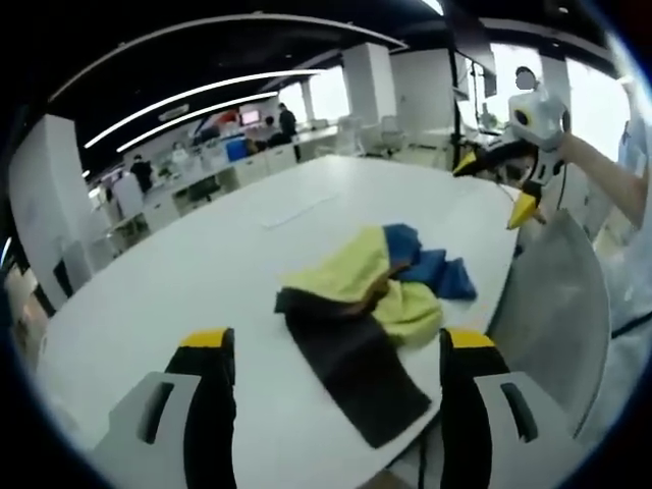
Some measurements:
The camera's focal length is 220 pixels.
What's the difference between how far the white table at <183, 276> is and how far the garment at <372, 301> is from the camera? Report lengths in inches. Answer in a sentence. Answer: The range offset of the white table at <183, 276> beyond the garment at <372, 301> is 6.0 inches.
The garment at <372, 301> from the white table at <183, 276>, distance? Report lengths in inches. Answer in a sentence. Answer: The white table at <183, 276> lies at a distance from the garment at <372, 301> of about 19.3 inches.
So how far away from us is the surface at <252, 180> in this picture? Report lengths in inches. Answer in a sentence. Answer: The distance from the camera to the surface at <252, 180> is 91.3 inches.
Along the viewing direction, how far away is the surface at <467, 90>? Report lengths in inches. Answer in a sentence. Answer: The surface at <467, 90> has a depth from the camera of 121.0 inches.
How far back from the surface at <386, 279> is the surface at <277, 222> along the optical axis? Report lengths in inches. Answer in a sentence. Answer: Along the optical axis, the surface at <277, 222> lies beyond the surface at <386, 279> by 11.8 inches.
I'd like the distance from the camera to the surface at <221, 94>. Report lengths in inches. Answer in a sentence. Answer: Along the camera's viewing axis, the surface at <221, 94> is 191.2 inches out.
